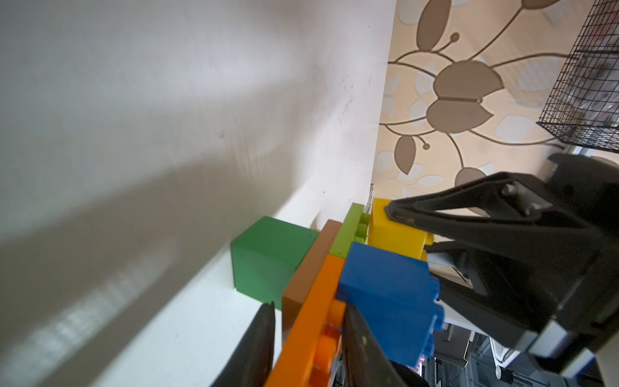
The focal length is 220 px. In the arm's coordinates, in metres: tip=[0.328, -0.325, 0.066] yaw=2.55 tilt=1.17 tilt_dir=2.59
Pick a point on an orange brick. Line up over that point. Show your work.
Orange brick: at (314, 302)
Spot straight below the gripper: (222, 279)
Offset right in the picture ≈ -0.005 m (as if seen from straight overhead; perspective puts the point's pixel right of the landing spot)
Offset up in the picture ≈ 0.015 m (as if seen from straight overhead; perspective puts the point's pixel below the landing spot)
Picture right, in the arm's axes = (cos(yaw), sin(yaw)) = (cos(2.55), sin(2.55)) = (-0.830, 0.558)
Picture up, in the arm's axes = (-sin(yaw), cos(yaw)) = (-0.558, -0.830)
Move = offset right × picture right + offset up × picture up = -0.005 × (-0.830, 0.558) + 0.015 × (-0.558, -0.830) = (-0.004, -0.015) m
Target = tip + move = (0.328, -0.325) + (-0.004, -0.015) = (0.324, -0.340) m
Distance to move = √((-0.004)² + (-0.015)²) = 0.016 m
Lined up before moving (within 0.02 m)? 0.016 < 0.02, so yes
